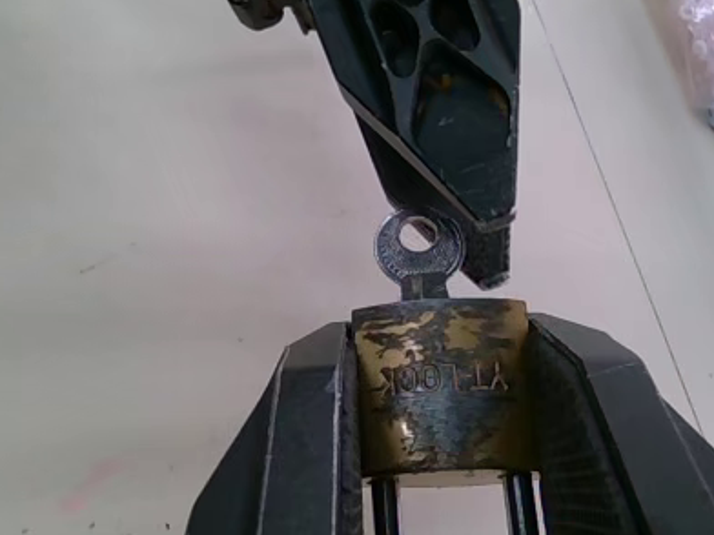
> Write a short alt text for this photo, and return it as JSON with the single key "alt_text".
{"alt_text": "A worn brass padlock held between dark gripper jaws, with a key in it and another dark gripper touching the key, above a pale surface."}
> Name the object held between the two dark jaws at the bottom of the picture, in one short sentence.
It is a worn brass padlock.
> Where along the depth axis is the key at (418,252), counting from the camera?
0.107m
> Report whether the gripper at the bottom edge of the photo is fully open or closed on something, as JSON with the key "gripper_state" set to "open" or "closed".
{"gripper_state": "closed"}
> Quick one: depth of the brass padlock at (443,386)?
0.093m
